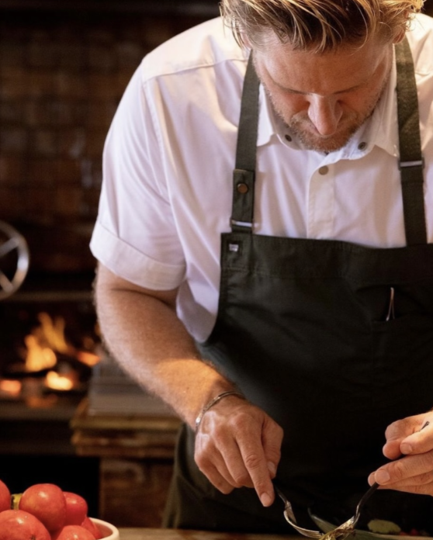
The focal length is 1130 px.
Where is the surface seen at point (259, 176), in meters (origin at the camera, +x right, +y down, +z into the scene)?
(0.07, -0.16, 1.89)

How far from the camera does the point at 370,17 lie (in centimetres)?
151

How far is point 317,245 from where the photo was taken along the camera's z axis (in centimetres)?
186

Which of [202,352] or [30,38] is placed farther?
[30,38]

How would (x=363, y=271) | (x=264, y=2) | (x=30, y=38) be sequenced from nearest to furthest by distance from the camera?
(x=264, y=2)
(x=363, y=271)
(x=30, y=38)

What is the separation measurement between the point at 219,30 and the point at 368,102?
40 cm

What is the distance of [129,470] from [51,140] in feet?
6.32

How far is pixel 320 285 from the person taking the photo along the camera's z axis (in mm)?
1878

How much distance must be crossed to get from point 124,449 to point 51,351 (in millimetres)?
1530

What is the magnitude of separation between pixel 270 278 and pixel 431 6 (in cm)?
261

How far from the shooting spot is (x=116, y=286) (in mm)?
1989

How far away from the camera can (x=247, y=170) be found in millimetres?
1890

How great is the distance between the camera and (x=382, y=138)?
1.83 meters

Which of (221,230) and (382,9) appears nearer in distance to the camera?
(382,9)

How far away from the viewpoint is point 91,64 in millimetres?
4497

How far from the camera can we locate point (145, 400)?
10.1 feet

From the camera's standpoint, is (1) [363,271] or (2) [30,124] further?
(2) [30,124]

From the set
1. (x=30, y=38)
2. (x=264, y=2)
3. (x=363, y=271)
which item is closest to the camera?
(x=264, y=2)

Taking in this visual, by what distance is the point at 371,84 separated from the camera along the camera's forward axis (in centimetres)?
164

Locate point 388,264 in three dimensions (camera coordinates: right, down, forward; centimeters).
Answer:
(28, -1, 185)

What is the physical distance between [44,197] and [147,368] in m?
2.76

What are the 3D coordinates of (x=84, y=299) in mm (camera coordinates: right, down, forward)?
(-513, 116, 4417)

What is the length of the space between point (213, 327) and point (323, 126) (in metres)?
0.50
